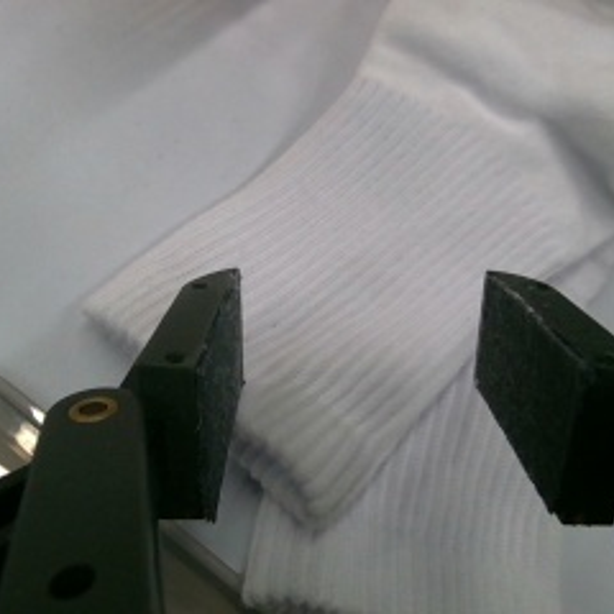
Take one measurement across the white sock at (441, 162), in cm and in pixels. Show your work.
Real size ≈ 8.1 cm
Opposite edges: (359, 76), (548, 274)
Size in pixels = √((548 − 359)² + (274 − 76)²) = 274 px
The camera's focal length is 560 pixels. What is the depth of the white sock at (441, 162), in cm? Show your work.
Depth = focal length × real size ÷ size in pixels = 560 × 8.1 ÷ 274 = 16.6 cm
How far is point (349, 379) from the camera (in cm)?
11.7
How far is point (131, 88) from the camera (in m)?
0.152
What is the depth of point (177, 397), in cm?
7.0
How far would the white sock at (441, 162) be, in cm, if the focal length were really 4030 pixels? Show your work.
Depth = focal length × real size ÷ size in pixels = 4030 × 8.1 ÷ 274 = 119.1 cm
